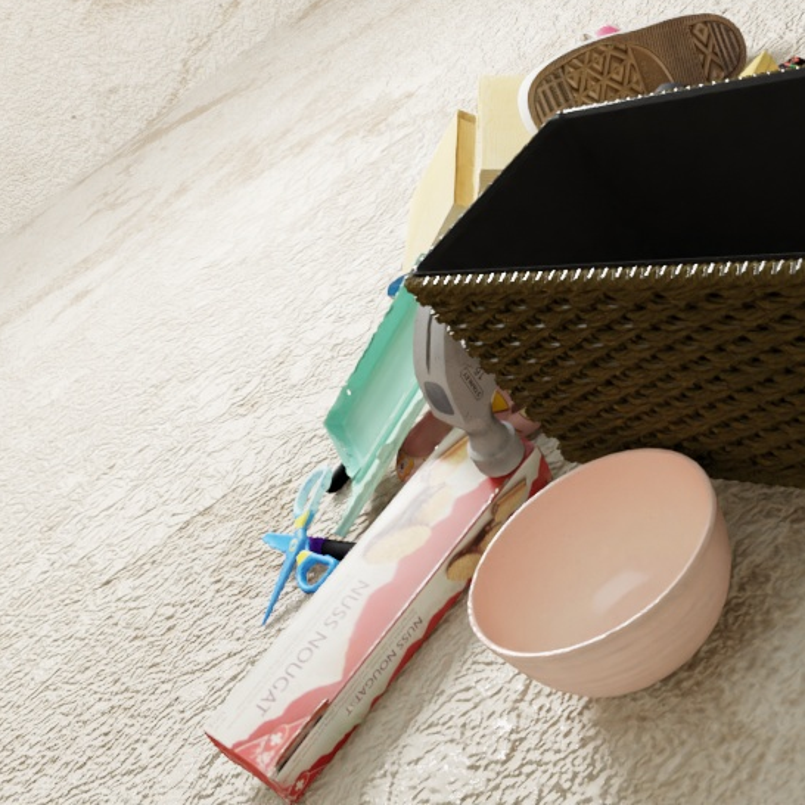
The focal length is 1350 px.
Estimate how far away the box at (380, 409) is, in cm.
101.2
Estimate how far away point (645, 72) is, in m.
1.24
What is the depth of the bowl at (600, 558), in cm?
74.4
